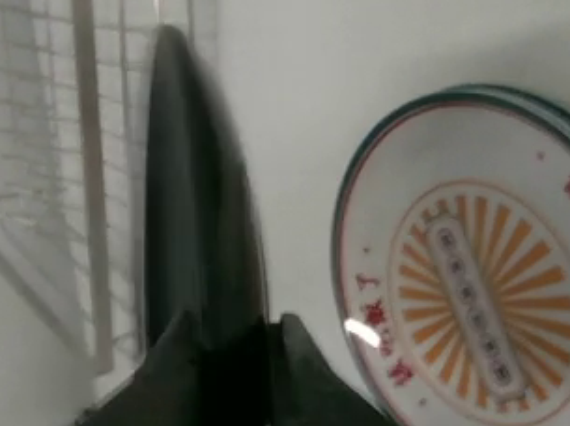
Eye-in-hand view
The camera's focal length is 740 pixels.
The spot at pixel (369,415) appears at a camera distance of 9.2 cm.
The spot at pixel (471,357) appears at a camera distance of 34.0 cm.
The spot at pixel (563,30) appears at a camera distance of 29.1 cm.
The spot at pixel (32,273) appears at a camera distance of 93.1 cm.
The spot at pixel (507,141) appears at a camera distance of 29.6 cm.
